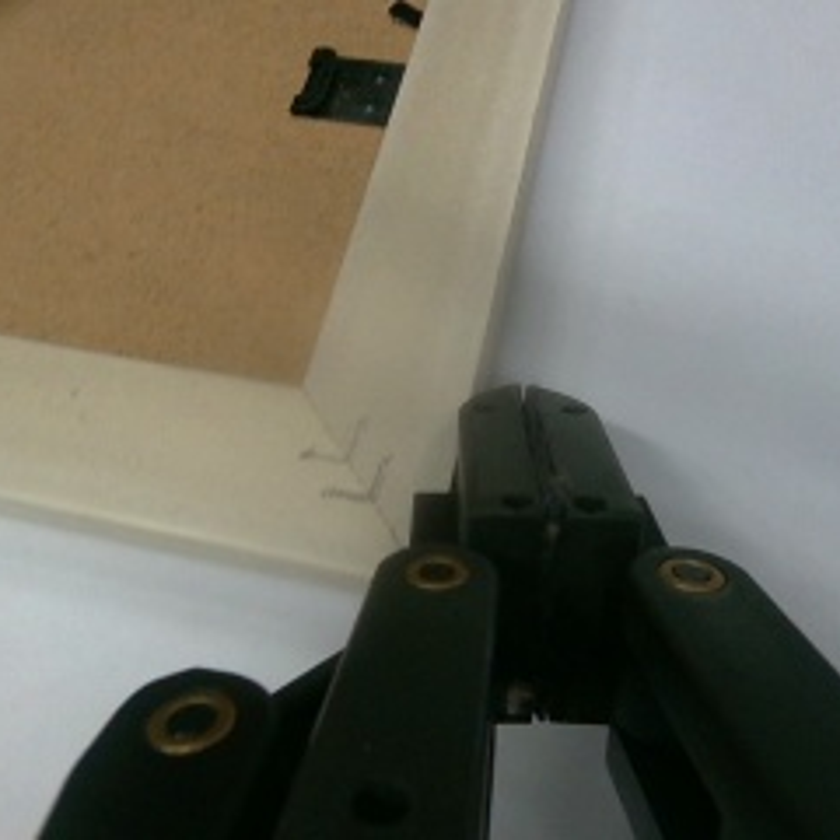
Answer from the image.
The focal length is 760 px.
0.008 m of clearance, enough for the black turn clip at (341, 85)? No
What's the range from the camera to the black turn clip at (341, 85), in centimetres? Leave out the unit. 16.9
